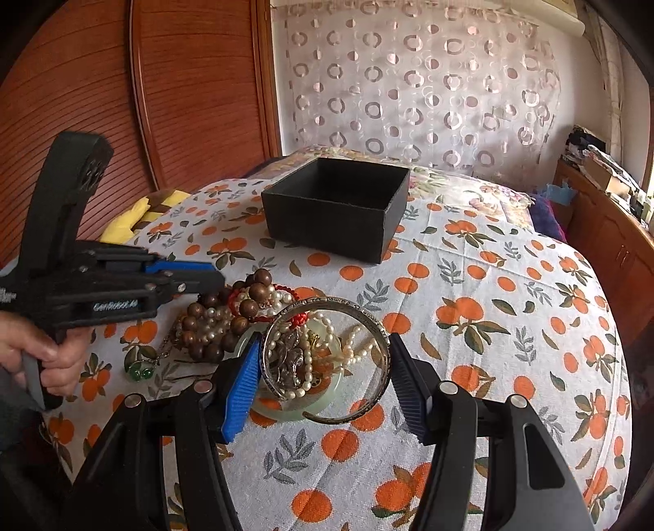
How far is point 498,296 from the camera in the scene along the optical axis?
0.19 meters

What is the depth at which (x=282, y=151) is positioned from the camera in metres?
2.25

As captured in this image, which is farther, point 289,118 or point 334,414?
point 289,118

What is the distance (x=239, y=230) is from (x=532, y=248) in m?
0.38

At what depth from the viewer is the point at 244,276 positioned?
0.23 m

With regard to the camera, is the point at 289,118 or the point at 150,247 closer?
the point at 150,247

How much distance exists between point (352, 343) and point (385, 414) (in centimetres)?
5.6

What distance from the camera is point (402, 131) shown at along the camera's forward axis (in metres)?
1.73

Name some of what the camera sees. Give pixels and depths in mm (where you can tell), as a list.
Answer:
- chain (141,372)
- wooden wardrobe (143,102): 530 mm
- jade ring (282,411)
- yellow plush toy (139,213): 482 mm
- wooden bead bracelet (241,304)
- silver bangle (368,323)

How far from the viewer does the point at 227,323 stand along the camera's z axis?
0.17 metres

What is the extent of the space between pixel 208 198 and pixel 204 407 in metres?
0.41

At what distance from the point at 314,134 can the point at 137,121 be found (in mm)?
1729

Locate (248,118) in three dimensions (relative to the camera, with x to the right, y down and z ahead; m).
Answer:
(-0.397, -0.806, 1.063)

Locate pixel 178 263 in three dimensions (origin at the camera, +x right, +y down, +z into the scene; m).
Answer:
(-0.112, -0.009, 0.168)

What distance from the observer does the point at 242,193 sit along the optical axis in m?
0.39

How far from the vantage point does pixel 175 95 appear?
2.110 ft

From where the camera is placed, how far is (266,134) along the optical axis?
48.80 inches
